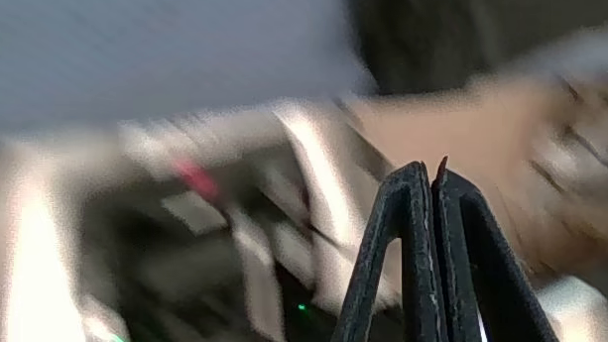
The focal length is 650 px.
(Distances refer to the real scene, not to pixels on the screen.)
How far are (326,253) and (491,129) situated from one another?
550 millimetres

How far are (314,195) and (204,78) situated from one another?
47.6cm

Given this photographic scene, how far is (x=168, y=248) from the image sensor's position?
0.792 meters

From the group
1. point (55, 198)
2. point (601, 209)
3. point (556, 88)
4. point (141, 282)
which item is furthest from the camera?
point (601, 209)

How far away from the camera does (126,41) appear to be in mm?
345

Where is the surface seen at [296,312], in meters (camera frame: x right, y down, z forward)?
(-0.008, 0.206, 0.937)

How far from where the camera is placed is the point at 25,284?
0.669 meters

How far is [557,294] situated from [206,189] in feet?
1.352

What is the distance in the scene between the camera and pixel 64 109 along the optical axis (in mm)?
352

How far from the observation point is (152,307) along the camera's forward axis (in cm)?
79.1

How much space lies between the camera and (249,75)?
1.278ft

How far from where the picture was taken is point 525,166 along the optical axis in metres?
1.351

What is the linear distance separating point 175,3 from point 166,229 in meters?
0.480

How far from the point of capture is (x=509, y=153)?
4.318 ft

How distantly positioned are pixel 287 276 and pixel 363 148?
21.6 centimetres

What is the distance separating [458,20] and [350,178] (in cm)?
46.3

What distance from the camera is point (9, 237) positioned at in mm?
653

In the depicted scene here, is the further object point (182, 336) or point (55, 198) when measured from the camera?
point (182, 336)

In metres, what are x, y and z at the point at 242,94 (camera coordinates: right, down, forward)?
(-0.035, -0.045, 0.400)

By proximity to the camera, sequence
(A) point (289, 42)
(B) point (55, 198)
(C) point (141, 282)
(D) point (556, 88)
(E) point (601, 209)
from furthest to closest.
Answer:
(E) point (601, 209) > (D) point (556, 88) > (C) point (141, 282) > (B) point (55, 198) > (A) point (289, 42)

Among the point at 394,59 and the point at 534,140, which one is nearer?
the point at 394,59

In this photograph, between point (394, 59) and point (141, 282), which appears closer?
point (394, 59)

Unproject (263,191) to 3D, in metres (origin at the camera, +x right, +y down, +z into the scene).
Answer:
(-0.050, 0.029, 0.883)
